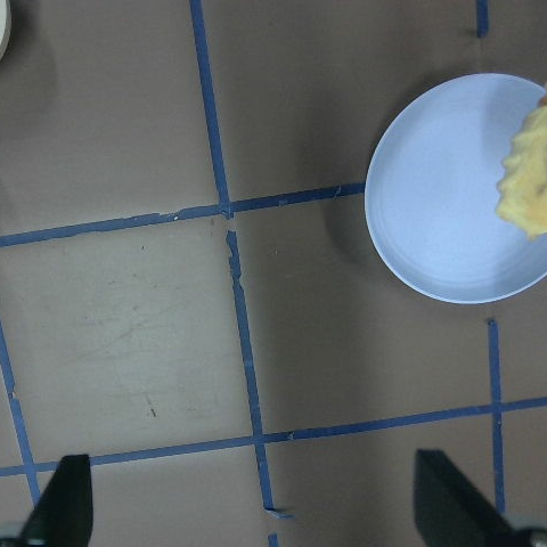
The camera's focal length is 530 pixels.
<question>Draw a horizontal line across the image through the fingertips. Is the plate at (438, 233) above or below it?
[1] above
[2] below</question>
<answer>[1] above</answer>
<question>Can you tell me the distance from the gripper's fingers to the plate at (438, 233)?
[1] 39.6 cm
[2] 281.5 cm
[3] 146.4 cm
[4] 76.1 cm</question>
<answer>[1] 39.6 cm</answer>
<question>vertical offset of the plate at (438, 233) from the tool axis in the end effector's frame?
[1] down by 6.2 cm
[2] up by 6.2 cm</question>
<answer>[2] up by 6.2 cm</answer>
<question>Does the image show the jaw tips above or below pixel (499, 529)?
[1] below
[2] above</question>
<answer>[2] above</answer>
